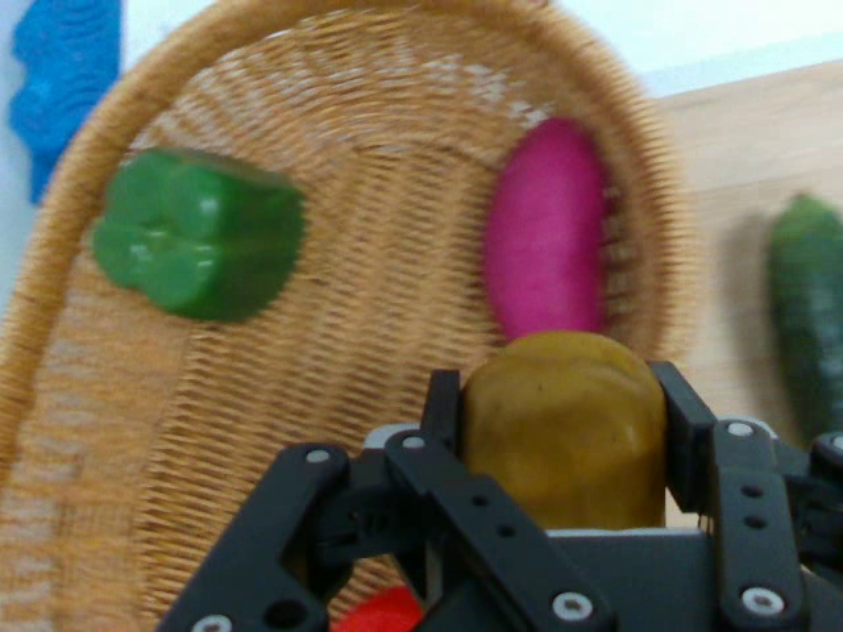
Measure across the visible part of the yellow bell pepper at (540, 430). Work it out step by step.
Physical size: about 4.1 cm
Endpoints: (462, 430), (665, 430)
Size in the image = 665 - 462 = 203 px
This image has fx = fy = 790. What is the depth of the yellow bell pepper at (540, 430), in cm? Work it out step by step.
Distance from the camera = focal length * physical size / size in the image = 790 * 4.1 / 203 = 16.0 cm
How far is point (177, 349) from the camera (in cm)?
35.6
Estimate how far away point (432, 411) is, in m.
0.17
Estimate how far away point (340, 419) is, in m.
0.34
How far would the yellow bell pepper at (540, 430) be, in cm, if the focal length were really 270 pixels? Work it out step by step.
Distance from the camera = focal length * physical size / size in the image = 270 * 4.1 / 203 = 5.5 cm
